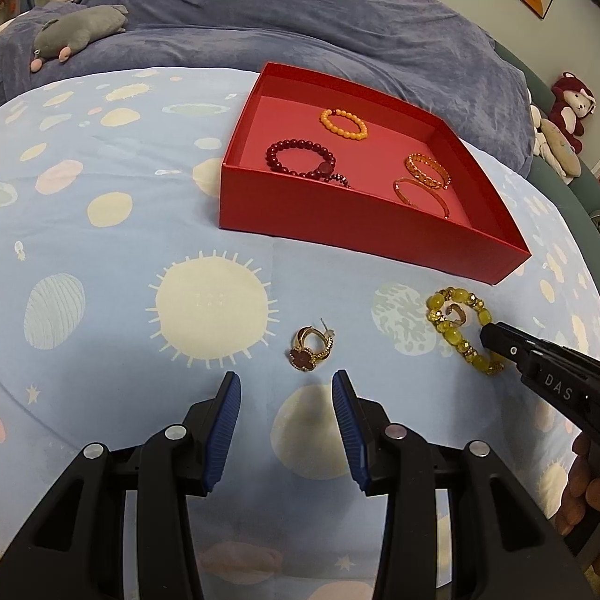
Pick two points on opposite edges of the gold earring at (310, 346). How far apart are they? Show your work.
Actual size ≈ 2.0 cm
Opposite edges: (297, 332), (324, 360)
Size in the image = √((324 − 297)² + (360 − 332)²) = 39 px
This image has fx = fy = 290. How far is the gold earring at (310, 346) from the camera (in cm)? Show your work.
Distance = focal length × actual size / size in the image = 290 × 2.0 / 39 = 14.9 cm
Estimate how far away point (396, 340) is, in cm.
16.3
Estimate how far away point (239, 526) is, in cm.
9.9
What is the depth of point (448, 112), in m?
0.71
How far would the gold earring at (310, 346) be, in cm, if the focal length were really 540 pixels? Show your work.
Distance = focal length × actual size / size in the image = 540 × 2.0 / 39 = 27.7 cm
